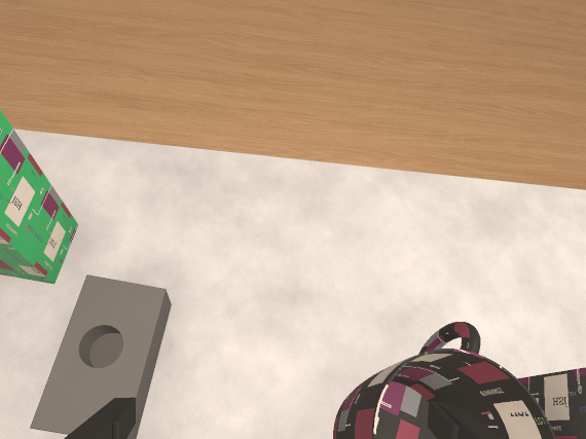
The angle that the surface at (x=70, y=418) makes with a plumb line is 90 degrees.
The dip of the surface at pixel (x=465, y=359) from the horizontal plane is 89 degrees.
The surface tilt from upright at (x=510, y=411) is 1 degree.
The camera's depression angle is 59 degrees.
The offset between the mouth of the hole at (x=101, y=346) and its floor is 0.02 meters.
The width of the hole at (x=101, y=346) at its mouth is 0.03 meters.
